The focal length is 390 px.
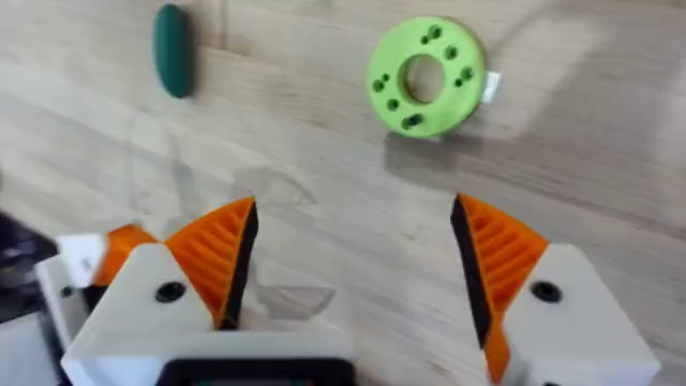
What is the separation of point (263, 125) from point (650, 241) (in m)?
0.34

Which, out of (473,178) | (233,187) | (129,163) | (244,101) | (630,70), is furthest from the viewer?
(129,163)

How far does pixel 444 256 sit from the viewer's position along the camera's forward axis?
35.2 centimetres

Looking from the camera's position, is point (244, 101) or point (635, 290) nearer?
point (635, 290)

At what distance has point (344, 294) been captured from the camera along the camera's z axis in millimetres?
413

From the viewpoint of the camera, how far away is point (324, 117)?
362mm

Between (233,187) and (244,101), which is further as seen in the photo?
(233,187)

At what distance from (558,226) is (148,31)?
17.57 inches

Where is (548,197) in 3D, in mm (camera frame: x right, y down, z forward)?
(153, 8, 300)

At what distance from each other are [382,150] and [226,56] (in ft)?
0.61

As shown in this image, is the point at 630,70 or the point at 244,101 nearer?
the point at 630,70

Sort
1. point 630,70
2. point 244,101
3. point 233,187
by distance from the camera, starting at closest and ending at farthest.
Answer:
point 630,70, point 244,101, point 233,187

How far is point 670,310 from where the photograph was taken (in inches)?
11.34

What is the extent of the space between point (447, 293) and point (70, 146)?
1.751 feet

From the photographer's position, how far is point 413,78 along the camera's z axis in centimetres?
31.5

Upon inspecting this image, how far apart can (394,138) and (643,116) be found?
0.17 meters

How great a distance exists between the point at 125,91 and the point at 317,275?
315 millimetres

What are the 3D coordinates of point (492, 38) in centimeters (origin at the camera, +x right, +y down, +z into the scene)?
(10.5, -10.8, 28.4)

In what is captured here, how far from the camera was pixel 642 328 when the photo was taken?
11.82 inches

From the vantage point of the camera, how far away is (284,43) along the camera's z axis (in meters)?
0.36

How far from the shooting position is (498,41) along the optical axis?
0.928 feet

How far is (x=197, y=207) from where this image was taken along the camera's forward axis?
0.47 metres

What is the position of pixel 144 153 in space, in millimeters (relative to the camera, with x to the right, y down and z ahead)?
(-251, -41, 484)
